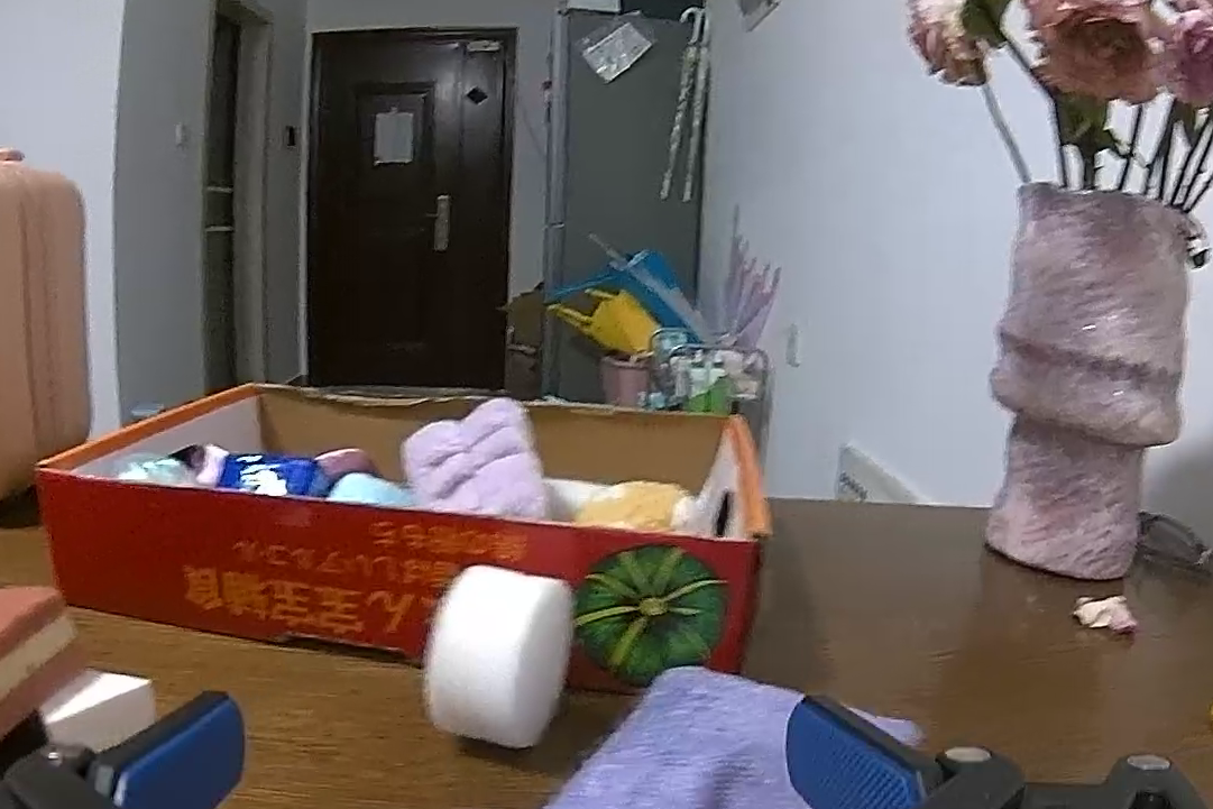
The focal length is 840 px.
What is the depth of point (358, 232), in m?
4.52
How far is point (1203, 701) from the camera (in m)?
0.29
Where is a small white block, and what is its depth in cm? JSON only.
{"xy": [99, 708], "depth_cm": 25.7}
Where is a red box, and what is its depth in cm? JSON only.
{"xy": [394, 582], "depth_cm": 32.3}
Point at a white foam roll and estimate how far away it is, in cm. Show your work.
Position in the image: (501, 655)
Edges: (480, 742), (514, 571)
Size in pixels = √((514 - 480)² + (742 - 571)²) = 174 px
Real size ≈ 5.8 cm
Distance from the camera = focal length × real size / size in pixels = 840 × 5.8 / 174 = 28.0 cm
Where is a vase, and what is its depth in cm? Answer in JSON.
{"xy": [1090, 392], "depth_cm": 40.0}
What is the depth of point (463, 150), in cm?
438.1
